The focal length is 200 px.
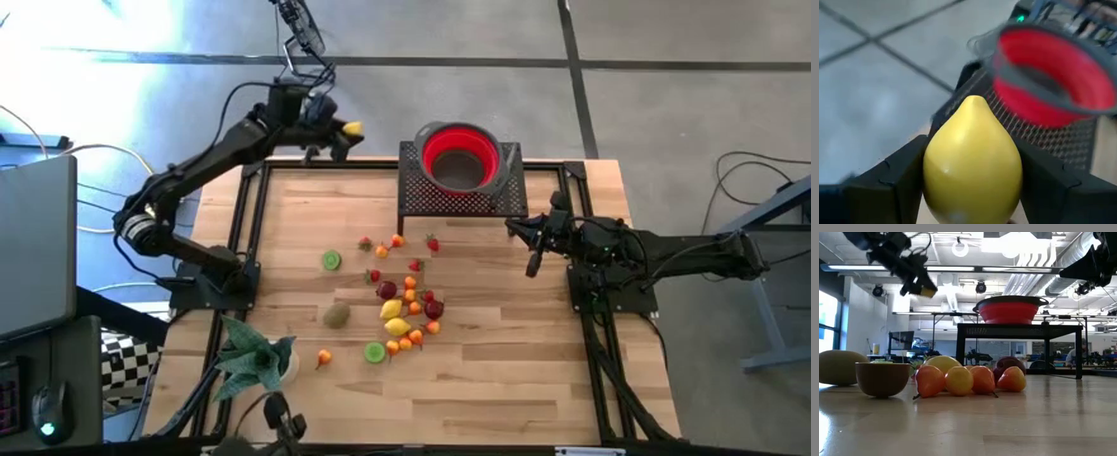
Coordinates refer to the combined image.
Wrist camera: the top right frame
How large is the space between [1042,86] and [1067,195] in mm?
319

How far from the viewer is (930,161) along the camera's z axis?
78 millimetres

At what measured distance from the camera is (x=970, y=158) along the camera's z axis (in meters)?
0.072

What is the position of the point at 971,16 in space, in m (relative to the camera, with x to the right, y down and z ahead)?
(0.039, -1.265, 2.667)

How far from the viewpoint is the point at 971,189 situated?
0.230 ft

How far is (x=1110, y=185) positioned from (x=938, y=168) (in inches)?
2.17

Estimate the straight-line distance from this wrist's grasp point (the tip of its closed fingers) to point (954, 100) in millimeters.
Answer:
183

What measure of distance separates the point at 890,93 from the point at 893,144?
17.43 inches

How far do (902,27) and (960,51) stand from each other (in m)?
0.680

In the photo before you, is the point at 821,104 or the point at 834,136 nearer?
the point at 834,136

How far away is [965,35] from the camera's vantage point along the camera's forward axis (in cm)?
232.5

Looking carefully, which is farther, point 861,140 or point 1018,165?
point 861,140

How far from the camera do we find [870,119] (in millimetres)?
1306

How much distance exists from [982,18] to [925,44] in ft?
3.529

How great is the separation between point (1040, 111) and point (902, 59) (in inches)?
68.13

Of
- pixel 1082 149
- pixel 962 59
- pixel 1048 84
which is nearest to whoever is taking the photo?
pixel 1082 149

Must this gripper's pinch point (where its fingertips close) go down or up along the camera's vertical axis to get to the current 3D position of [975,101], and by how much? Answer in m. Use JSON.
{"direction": "up", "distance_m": 0.024}

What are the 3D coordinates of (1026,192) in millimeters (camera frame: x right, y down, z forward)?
(25, 34, 88)

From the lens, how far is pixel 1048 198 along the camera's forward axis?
0.074 meters

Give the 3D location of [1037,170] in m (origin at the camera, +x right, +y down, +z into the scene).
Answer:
(0.027, 0.022, 0.079)

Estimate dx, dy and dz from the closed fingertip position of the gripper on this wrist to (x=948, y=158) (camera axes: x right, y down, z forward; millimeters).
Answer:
(-8, -3, -37)

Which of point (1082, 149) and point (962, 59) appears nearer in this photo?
point (1082, 149)

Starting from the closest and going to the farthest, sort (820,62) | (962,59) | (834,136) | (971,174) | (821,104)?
(971,174) → (834,136) → (821,104) → (820,62) → (962,59)

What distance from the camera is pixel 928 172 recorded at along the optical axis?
0.077m

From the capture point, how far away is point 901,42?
193.0cm

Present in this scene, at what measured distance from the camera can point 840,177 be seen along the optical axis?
103.7 centimetres

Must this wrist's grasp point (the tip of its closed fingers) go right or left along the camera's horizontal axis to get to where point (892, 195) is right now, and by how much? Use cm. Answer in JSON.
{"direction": "left", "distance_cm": 2.3}
